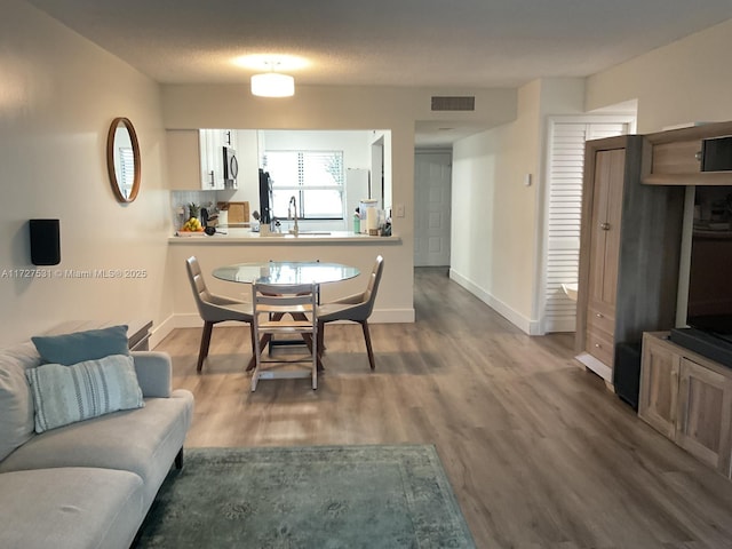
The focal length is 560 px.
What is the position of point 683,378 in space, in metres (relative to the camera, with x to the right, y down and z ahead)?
(1.70, 0.55, 3.00)

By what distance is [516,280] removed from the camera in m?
5.80

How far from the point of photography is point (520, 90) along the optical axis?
557 cm

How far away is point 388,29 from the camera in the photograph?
346 centimetres

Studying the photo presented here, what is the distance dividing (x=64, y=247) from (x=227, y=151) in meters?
3.62

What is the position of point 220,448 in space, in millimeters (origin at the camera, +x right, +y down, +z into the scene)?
(-790, 945, 3031)

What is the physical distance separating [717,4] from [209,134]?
4.67m

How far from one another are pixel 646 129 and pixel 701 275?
1.47 meters

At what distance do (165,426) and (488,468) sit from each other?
159 cm

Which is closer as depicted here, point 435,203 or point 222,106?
point 222,106

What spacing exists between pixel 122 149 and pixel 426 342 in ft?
9.90

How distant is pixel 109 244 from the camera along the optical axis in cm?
404

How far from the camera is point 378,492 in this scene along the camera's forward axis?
261cm

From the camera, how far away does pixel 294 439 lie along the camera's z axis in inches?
124

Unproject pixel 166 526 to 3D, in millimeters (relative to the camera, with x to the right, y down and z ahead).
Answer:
(-833, 1052, 2334)

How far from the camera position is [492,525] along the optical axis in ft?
7.77

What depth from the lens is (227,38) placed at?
3672 mm

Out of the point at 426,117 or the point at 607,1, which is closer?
the point at 607,1

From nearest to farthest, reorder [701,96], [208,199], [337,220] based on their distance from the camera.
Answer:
[701,96] → [208,199] → [337,220]

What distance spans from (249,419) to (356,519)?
49.7 inches

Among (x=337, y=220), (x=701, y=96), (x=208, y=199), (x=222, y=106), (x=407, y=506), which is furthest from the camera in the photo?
(x=337, y=220)

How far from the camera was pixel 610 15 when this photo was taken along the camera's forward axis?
317 centimetres

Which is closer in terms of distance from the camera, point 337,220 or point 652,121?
point 652,121
